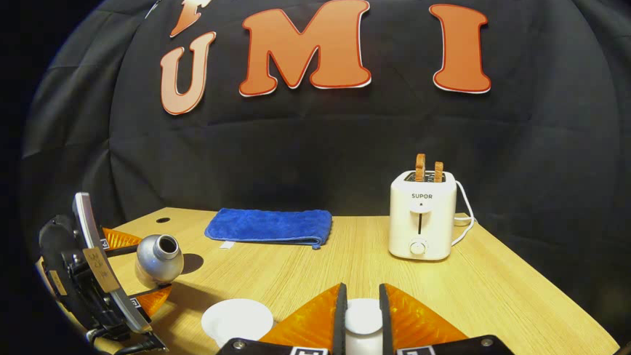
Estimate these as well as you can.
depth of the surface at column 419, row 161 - 17.2 in
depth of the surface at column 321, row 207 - 26.8 in
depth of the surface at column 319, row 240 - 20.1 in
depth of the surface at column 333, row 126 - 23.2 in
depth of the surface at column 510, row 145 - 17.5 in
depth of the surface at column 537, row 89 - 13.9 in
